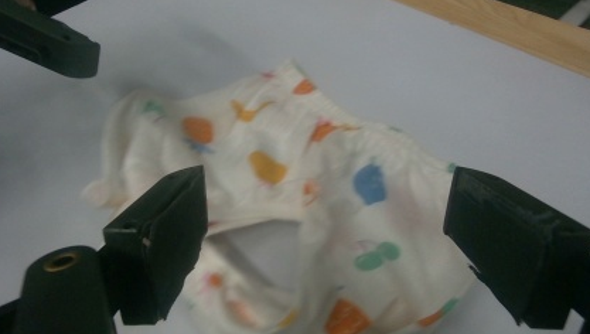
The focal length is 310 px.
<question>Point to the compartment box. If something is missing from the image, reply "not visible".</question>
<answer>not visible</answer>
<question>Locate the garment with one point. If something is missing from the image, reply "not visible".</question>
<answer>(279, 167)</answer>
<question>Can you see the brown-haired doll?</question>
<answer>nope</answer>
